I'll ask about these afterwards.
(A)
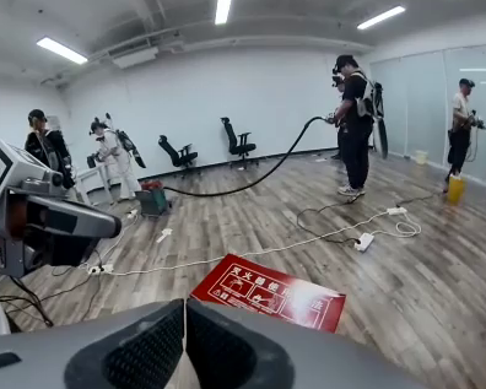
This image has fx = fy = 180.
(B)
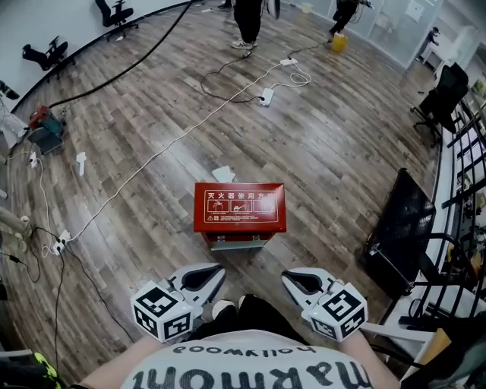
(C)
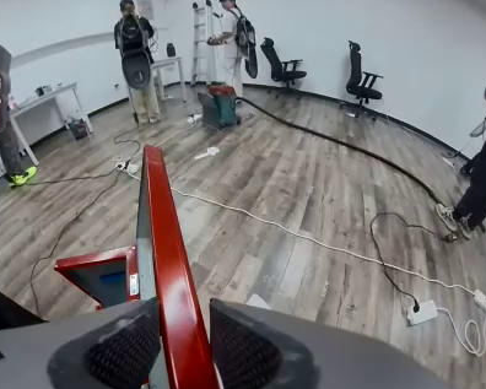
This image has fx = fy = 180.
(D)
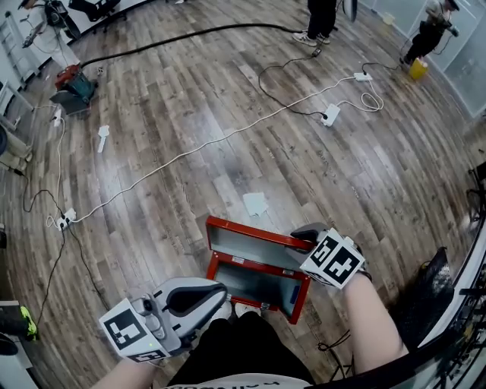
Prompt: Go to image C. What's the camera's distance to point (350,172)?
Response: About 1.60 meters from the camera.

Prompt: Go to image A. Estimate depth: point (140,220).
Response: Point (140,220) sits about 2.12 meters away.

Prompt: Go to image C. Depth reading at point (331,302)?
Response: It's 0.76 meters away.

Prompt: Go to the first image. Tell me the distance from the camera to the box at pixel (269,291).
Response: 0.46 meters, roughly.

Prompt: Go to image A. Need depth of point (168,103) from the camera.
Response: Depth: 3.90 meters.

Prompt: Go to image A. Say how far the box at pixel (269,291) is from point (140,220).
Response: They're about 2.16 meters apart.

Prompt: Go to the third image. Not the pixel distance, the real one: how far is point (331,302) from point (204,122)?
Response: The distance is about 2.01 meters.

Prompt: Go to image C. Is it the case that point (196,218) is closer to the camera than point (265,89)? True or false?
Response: True.

